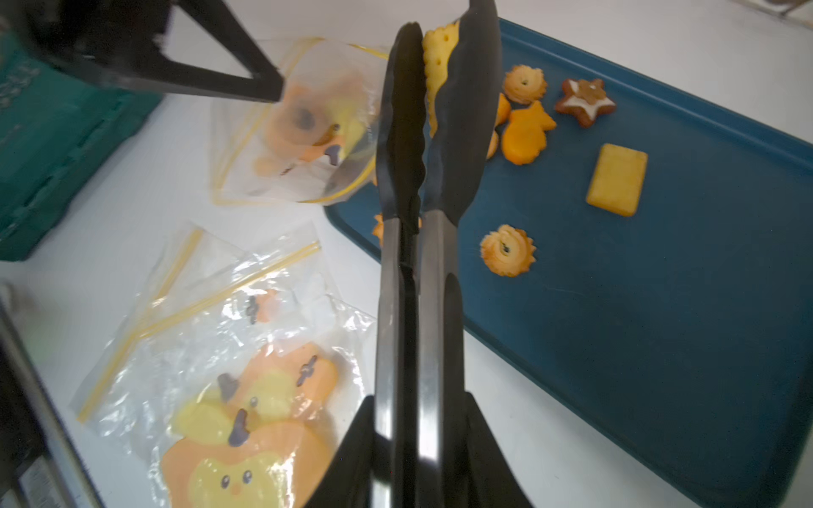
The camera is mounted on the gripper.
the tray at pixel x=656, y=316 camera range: 21 centimetres
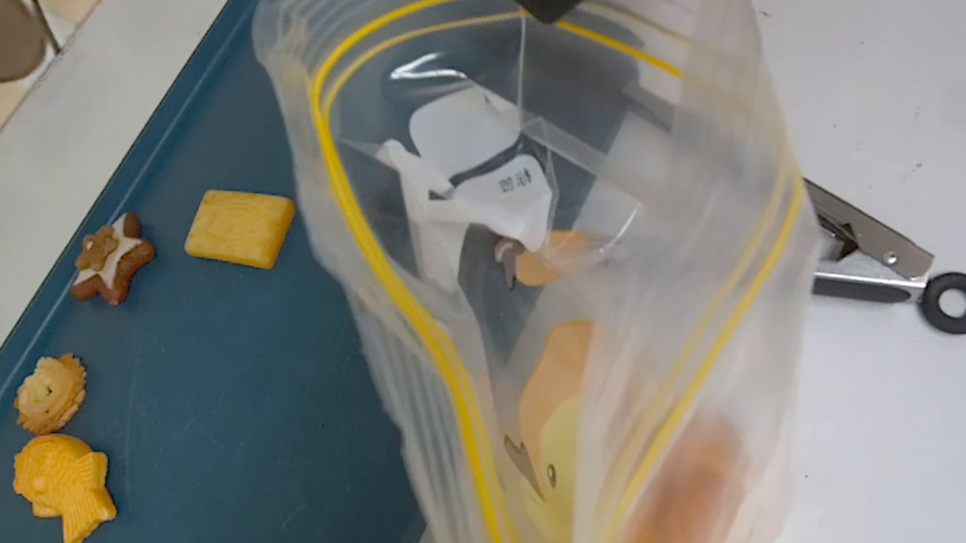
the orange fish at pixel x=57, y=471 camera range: 34 centimetres
